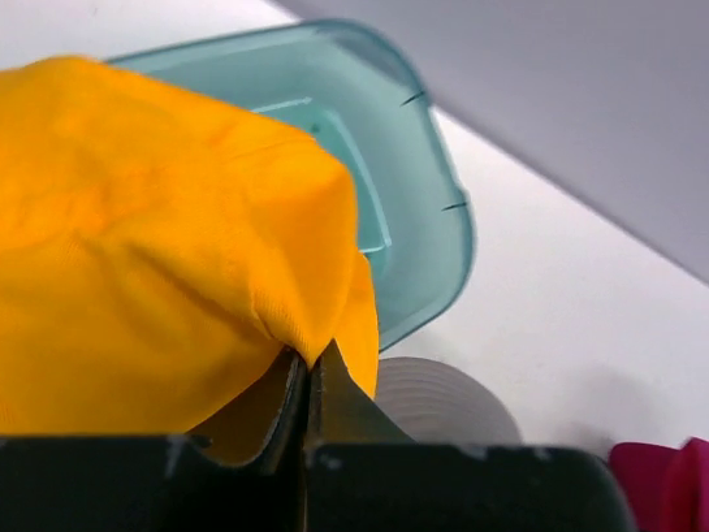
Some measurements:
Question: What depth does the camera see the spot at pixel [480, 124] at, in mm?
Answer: 576 mm.

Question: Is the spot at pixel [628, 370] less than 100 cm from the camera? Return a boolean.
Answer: True

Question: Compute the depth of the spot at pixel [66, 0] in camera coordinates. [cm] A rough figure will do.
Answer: 39 cm.

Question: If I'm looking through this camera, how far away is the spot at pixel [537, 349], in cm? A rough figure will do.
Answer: 59 cm.

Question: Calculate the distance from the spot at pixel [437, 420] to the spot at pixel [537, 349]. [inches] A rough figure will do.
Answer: 11 in.

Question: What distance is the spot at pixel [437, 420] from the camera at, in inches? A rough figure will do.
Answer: 14 in.

